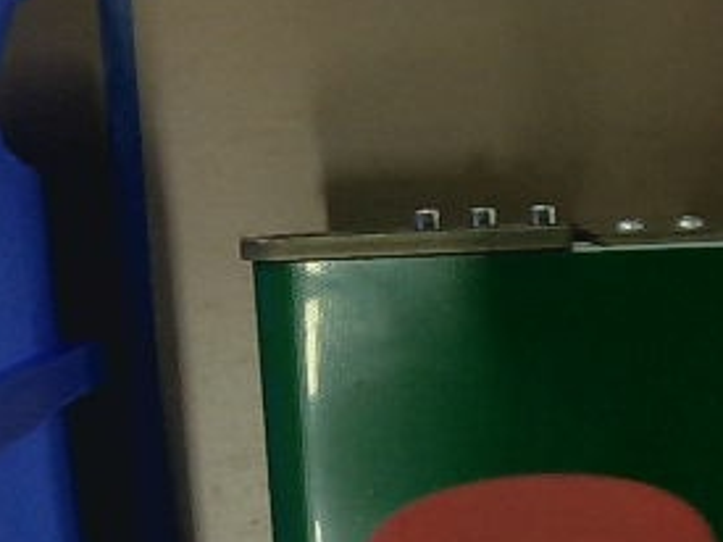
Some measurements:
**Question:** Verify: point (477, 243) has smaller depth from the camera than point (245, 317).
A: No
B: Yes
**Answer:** B: Yes

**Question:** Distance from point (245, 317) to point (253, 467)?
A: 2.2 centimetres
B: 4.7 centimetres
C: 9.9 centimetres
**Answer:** B: 4.7 centimetres

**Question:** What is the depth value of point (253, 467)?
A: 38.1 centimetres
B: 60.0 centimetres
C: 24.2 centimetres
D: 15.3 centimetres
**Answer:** A: 38.1 centimetres

